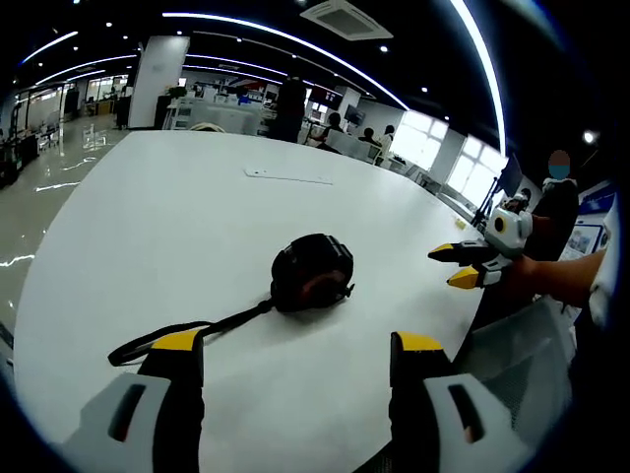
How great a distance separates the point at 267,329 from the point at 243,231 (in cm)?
17.0

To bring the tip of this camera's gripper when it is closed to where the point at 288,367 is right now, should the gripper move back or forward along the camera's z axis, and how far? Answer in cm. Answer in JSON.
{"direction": "forward", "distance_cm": 5.6}

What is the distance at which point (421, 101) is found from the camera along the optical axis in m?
4.346

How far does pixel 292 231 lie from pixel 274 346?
0.214 metres

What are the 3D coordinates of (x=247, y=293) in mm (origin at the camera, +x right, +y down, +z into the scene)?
(-68, 59, 226)

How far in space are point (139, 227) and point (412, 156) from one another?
22.262 feet

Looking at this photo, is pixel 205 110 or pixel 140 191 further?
pixel 205 110

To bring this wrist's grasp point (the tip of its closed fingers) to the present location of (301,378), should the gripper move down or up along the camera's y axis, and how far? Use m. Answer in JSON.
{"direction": "down", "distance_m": 0.071}

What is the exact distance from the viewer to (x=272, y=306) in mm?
222

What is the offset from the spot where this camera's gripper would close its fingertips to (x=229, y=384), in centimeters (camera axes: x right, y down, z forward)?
(-6.9, 6.4, 2.2)

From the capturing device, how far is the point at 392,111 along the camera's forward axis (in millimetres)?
5565

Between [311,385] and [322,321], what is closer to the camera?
[311,385]

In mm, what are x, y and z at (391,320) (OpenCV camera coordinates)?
(120, 112, 261)

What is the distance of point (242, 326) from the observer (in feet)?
0.625

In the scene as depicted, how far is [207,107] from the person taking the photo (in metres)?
0.945

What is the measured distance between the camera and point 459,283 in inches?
8.91

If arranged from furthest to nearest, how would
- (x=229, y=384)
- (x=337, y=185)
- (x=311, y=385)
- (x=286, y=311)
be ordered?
(x=337, y=185)
(x=286, y=311)
(x=311, y=385)
(x=229, y=384)

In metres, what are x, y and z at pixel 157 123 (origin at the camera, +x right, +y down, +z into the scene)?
(-3.207, -2.540, 3.063)

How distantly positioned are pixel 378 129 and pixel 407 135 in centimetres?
105.4

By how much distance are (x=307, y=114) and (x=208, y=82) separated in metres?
4.455

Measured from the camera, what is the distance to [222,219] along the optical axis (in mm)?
321

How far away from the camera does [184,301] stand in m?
0.186

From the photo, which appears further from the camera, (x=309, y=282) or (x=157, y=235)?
(x=157, y=235)

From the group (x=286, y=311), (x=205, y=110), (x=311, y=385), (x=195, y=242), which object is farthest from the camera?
(x=205, y=110)

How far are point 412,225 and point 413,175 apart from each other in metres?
5.499

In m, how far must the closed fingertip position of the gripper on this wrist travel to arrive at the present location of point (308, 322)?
0.111

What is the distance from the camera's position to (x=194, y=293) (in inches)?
7.82
